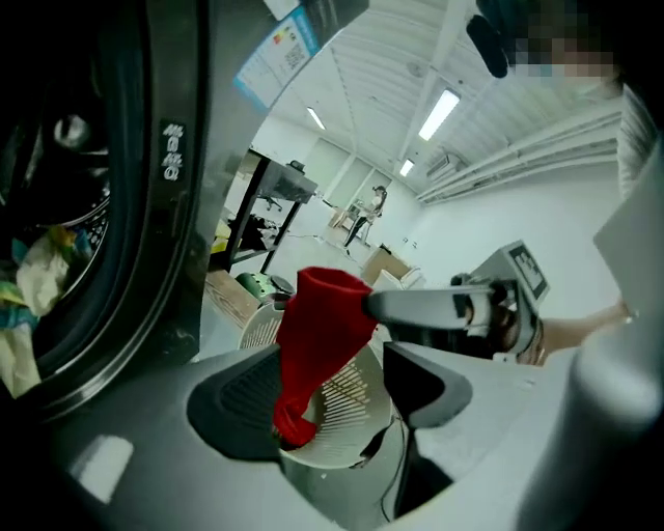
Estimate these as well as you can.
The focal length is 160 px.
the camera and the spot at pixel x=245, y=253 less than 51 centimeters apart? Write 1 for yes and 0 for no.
0
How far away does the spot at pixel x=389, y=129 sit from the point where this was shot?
253 centimeters
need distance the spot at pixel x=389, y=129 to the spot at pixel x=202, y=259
397 centimeters
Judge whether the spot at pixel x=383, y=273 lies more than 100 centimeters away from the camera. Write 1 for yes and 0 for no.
1
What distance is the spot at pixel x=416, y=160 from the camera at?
299 centimeters
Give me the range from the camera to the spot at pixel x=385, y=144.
323 centimeters
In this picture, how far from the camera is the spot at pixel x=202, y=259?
19 centimeters
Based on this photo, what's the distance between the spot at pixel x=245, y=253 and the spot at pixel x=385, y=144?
429 centimeters
